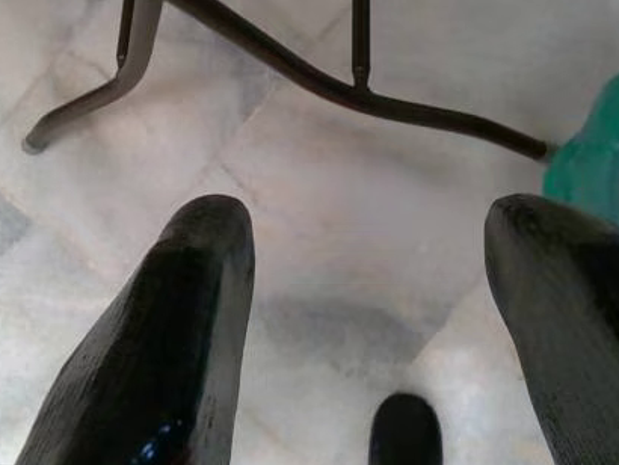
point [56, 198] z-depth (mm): 756
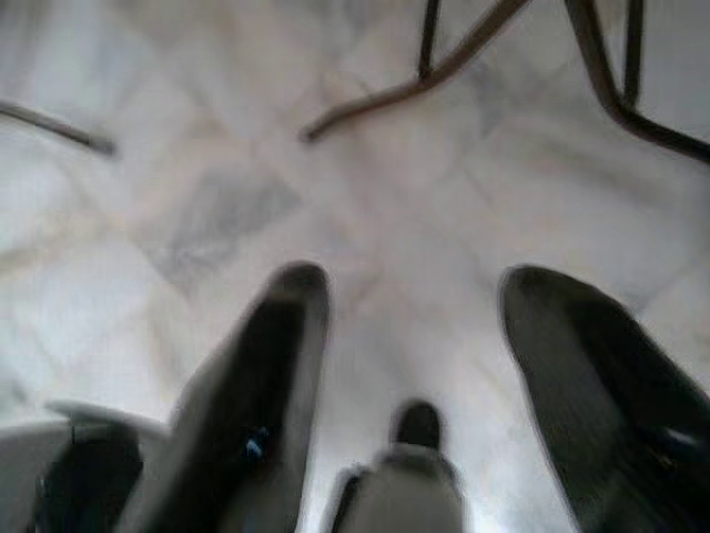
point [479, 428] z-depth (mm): 603
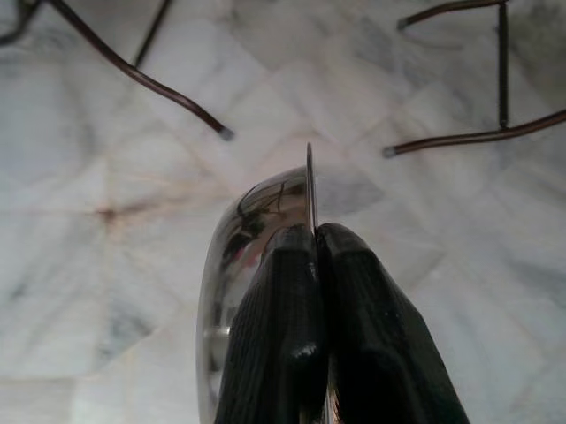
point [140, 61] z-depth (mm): 892
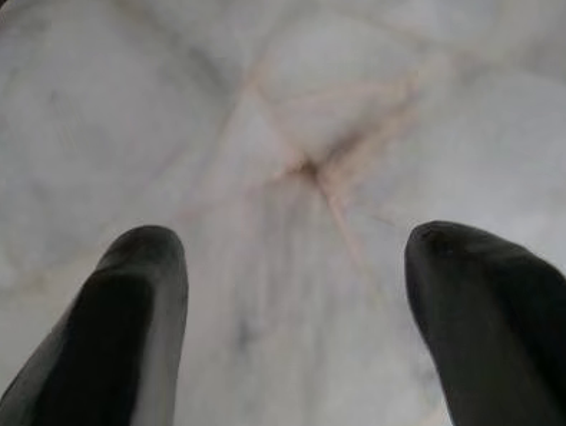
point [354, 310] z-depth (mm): 671
